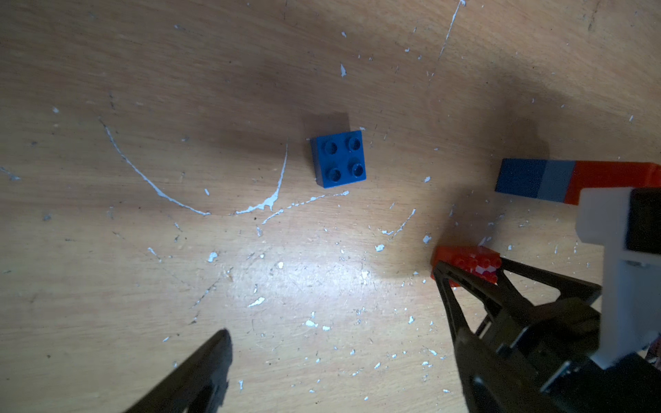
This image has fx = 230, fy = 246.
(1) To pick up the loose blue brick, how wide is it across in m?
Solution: 0.035
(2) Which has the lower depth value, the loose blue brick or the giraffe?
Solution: loose blue brick
